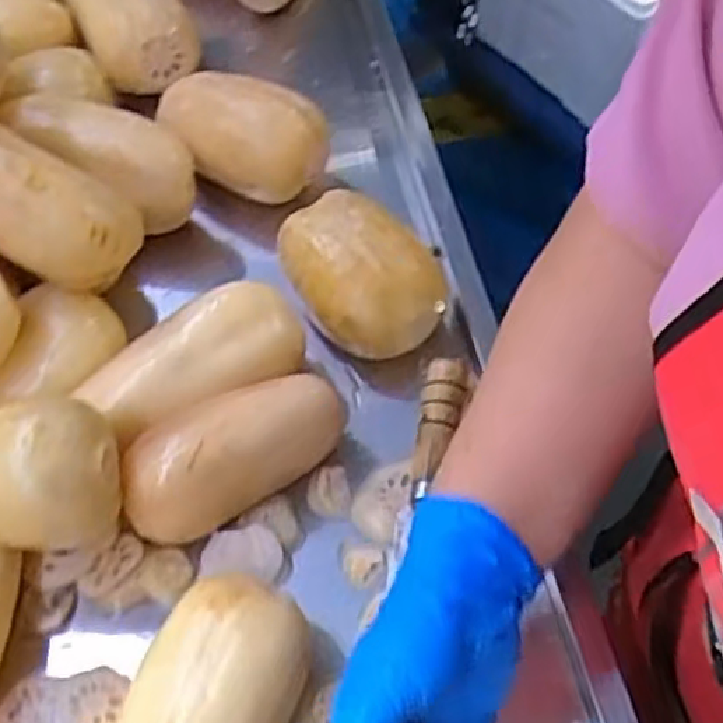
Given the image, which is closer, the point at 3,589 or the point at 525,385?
the point at 525,385

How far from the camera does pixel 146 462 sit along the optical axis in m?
0.514

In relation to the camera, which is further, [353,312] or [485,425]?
[353,312]

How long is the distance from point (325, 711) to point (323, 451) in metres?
0.151

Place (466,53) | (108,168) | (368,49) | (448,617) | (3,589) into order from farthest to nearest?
(466,53), (368,49), (108,168), (3,589), (448,617)

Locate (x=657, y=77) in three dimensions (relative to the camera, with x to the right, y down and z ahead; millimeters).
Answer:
(112, -108, 355)

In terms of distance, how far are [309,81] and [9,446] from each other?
50.3cm

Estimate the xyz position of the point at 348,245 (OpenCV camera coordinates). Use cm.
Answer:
(-0.9, -7.5, 59.2)

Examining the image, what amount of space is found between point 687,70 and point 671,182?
5.1cm

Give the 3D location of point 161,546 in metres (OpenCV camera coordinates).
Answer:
(-0.122, 0.112, 0.541)

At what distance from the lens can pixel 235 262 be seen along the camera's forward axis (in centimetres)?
73.1

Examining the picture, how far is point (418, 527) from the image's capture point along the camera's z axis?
1.355 ft

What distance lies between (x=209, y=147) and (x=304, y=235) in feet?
0.449

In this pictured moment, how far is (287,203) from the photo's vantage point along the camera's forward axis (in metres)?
0.702

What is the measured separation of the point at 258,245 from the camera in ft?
2.443

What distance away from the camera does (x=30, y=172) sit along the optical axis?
1.696 ft

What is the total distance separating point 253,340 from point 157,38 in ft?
1.036

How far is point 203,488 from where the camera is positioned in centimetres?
51.7

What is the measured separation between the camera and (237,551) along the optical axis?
1.773 feet

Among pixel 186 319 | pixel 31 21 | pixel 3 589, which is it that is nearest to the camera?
pixel 3 589

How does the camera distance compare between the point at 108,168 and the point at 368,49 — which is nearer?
the point at 108,168

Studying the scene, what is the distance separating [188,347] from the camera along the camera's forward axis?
54.9cm

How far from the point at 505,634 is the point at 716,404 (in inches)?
6.58
